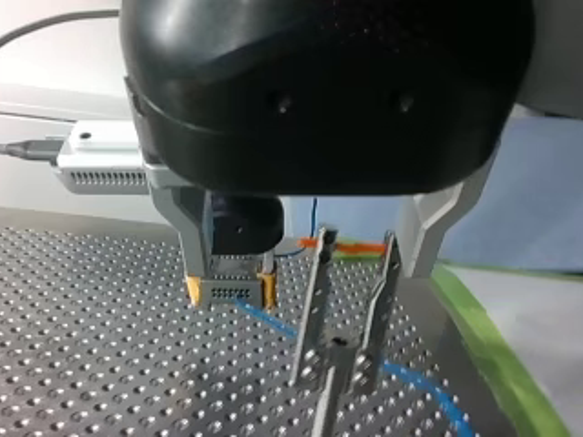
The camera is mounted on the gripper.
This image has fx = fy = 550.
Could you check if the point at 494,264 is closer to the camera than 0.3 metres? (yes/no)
No
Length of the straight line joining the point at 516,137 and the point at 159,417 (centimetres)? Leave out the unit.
91.3
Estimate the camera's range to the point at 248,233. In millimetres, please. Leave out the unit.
368
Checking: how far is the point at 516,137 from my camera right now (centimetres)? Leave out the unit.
105.0
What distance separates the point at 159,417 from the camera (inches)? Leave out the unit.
13.1
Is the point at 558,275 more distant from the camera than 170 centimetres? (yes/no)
No
